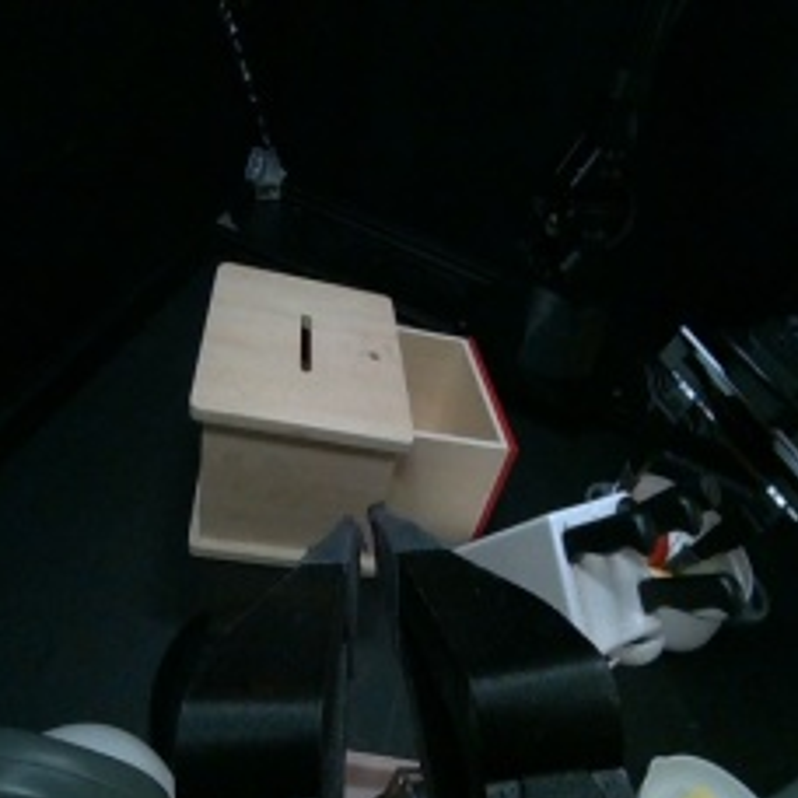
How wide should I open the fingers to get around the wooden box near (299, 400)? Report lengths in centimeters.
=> About 13.3 cm
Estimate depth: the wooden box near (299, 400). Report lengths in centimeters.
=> About 34.1 cm
